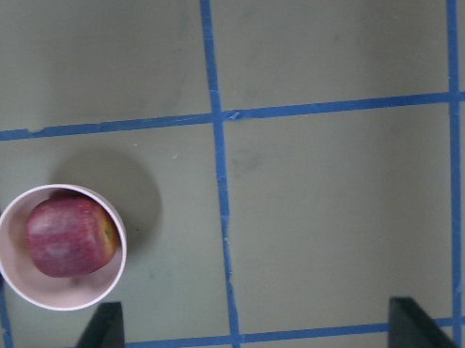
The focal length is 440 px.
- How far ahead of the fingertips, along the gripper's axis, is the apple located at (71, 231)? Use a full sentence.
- Projected onto the approach axis, the distance from the fingertips to the apple located at (71, 231) comes to 223 millimetres.
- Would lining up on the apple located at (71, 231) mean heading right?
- nope
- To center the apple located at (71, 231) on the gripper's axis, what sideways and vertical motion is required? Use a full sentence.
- To line the gripper up with the apple located at (71, 231) in its own frame, it should move 146 millimetres left and 35 millimetres down.
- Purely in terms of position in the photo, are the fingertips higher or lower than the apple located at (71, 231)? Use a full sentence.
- In the photo, the fingertips appear lower than the apple located at (71, 231).
